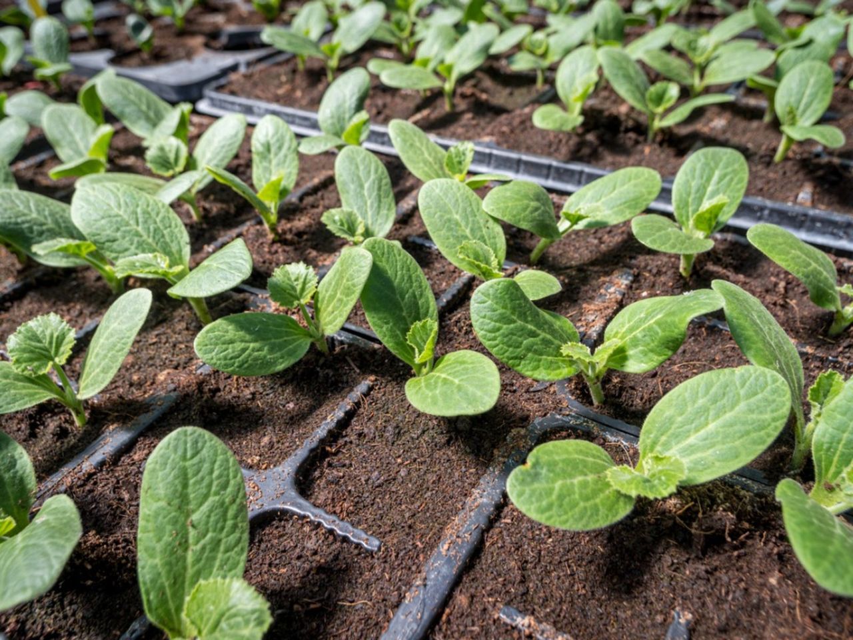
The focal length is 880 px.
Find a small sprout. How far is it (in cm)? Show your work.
Pixel: (663, 445)
Opposite edges: (520, 509), (786, 395)
Size in pixels = sqrt((786 - 520)**2 + (509 - 395)**2) = 289 px
Physical size ~ 8.1 cm
Depth = focal length * physical size / size in pixels = 880 * 8.1 / 289 = 24.7 cm
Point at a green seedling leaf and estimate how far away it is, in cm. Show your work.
Pixel: (718, 421)
Opposite edges: (640, 453), (789, 392)
Size in pixels = sqrt((789 - 640)**2 + (453 - 392)**2) = 161 px
Physical size ~ 4.6 cm
Depth = focal length * physical size / size in pixels = 880 * 4.6 / 161 = 25.1 cm
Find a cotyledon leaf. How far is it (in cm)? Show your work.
Pixel: (568, 487)
Opposite edges: (510, 474), (633, 503)
Size in pixels = sqrt((633 - 510)**2 + (503 - 474)**2) = 126 px
Physical size ~ 3.5 cm
Depth = focal length * physical size / size in pixels = 880 * 3.5 / 126 = 24.4 cm
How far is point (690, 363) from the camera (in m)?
0.33
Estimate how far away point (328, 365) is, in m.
0.34
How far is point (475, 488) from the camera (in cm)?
28.0
